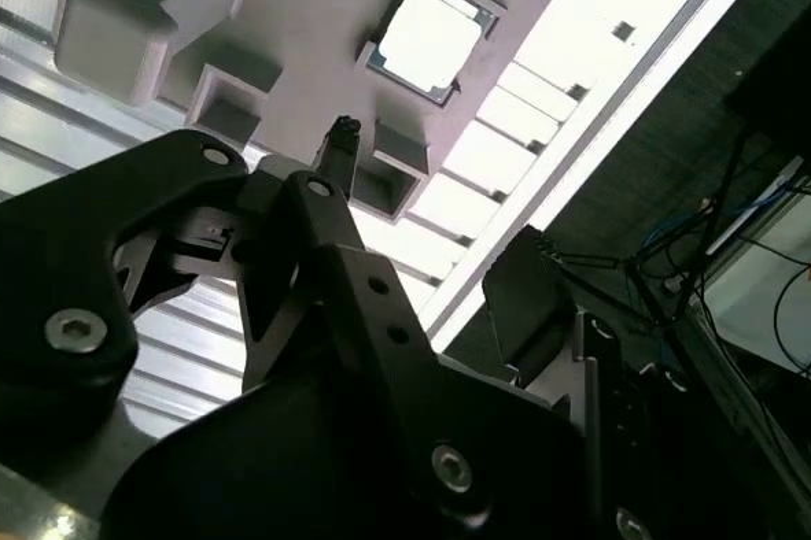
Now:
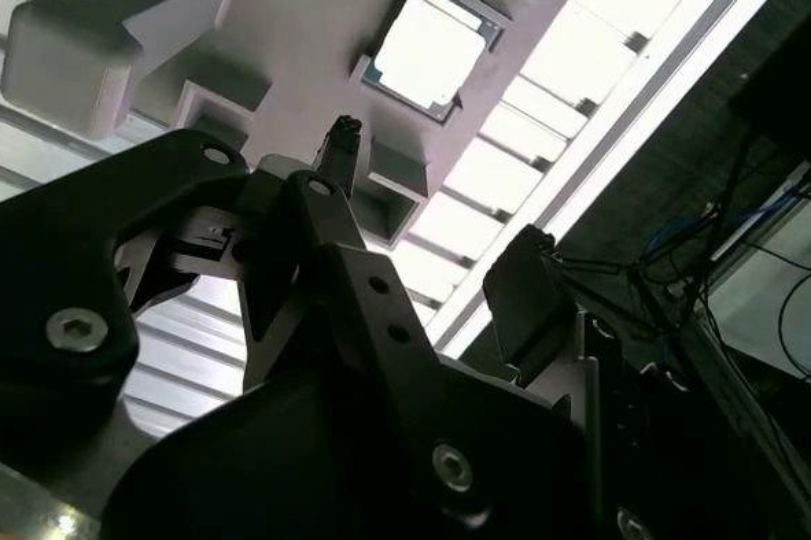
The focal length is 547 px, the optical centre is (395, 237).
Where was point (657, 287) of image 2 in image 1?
[655, 282]
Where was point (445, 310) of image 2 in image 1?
[444, 288]
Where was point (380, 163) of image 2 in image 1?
[384, 143]
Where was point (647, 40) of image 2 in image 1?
[632, 29]
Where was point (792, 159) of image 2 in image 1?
[786, 155]
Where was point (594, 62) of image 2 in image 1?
[584, 49]
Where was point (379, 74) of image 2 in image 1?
[383, 59]
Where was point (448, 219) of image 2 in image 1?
[447, 200]
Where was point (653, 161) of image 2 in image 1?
[650, 157]
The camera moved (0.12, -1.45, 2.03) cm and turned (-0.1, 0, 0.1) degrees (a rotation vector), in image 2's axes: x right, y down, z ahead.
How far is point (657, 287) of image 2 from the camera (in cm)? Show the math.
In image 1: (655, 282)
Lens distortion: small
With the camera's turn undone = (655, 282) rotated by (0.1, 0, -0.1) degrees = (655, 281)
Shift in y = 281 - 287 = -6 px, too small to triangulate
Estimated depth ≈ 130.8 cm
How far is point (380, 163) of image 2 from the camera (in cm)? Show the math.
In image 1: (384, 143)
Lens distortion: small
With the camera's turn undone = (384, 143) rotated by (0.1, 0, -0.1) degrees = (384, 142)
Shift in y = 142 - 163 = -21 px
Pixels from centre = 142 - 237 = -95 px
Depth = (focal length · move down - pixels from centre · move ahead) / shift = (547 · (-1.45) - (-95) · 2.03) / (-21) = (-793.15 - (-192.85)) / (-21) = -600.3 / (-21) = 28.6 cm
